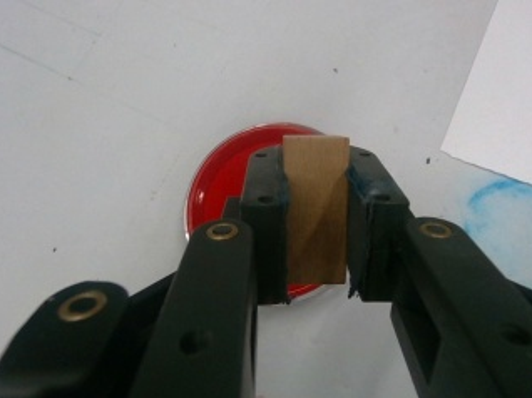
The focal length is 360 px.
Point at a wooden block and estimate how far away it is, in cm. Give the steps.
Location: (317, 154)
Opposite edges: (316, 136), (316, 283)
Span in pixels = 283 - 136 = 147 px
Physical span ~ 4.0 cm
Distance = focal length * physical span / span in pixels = 360 * 4.0 / 147 = 9.8 cm
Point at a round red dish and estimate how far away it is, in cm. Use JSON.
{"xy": [218, 181], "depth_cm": 16.1}
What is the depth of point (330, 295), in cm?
15.7
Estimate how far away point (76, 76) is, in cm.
20.0
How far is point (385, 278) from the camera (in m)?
0.08
